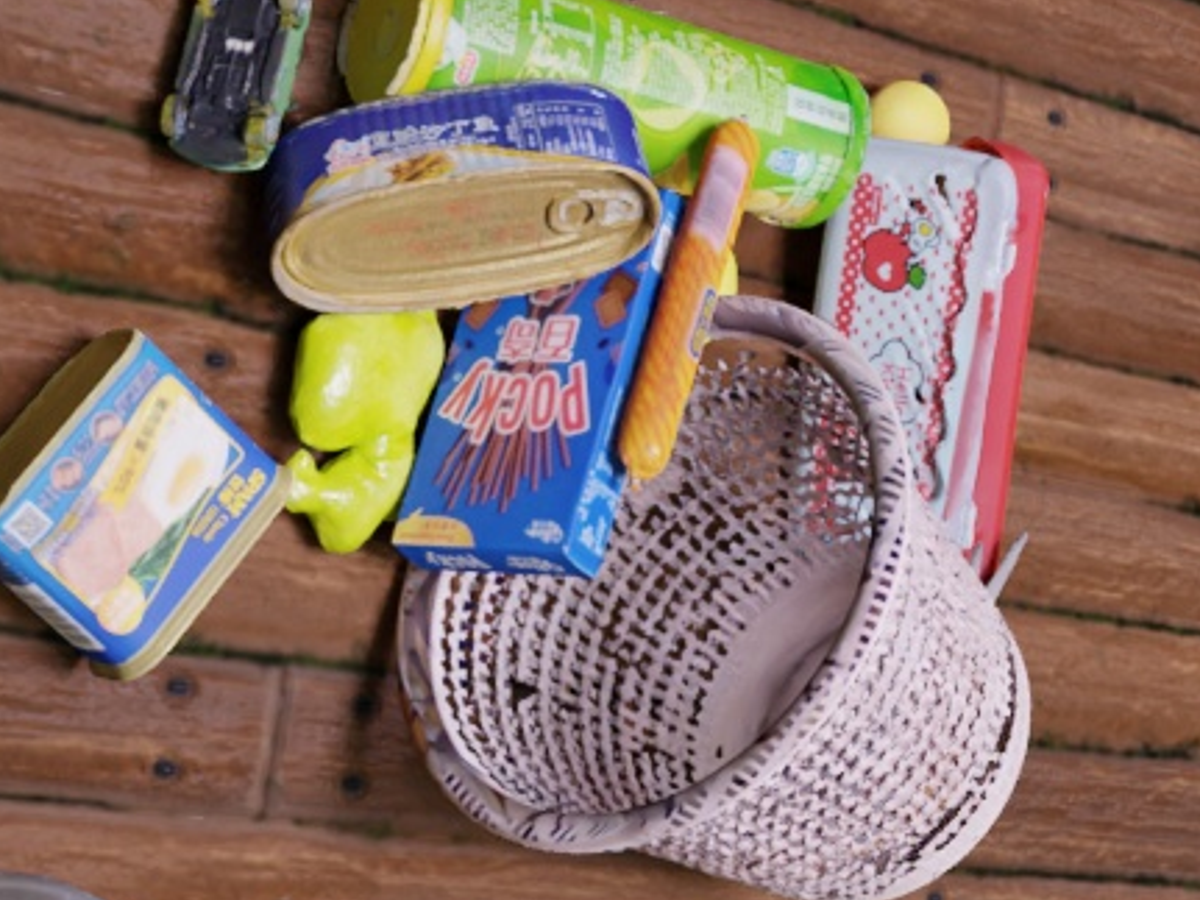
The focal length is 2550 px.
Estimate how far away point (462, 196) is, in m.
0.943
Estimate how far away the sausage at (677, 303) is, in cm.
97.8
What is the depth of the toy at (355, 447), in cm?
99.4
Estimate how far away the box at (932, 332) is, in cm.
111.7
